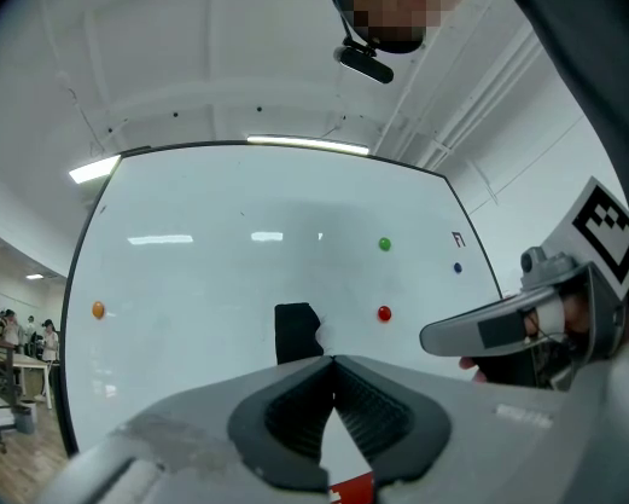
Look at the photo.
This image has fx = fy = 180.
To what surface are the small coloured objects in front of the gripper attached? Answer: They are attached to a large whiteboard with a dark frame.
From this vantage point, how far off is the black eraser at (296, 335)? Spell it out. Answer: Twenty-seven centimetres.
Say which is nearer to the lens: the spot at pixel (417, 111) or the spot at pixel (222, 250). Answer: The spot at pixel (222, 250).
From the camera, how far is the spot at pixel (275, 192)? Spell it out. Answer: Forty centimetres.
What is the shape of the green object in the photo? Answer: Small and round
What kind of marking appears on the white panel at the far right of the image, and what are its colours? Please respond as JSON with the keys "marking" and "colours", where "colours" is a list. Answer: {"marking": "square fiducial marker", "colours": ["black", "white"]}
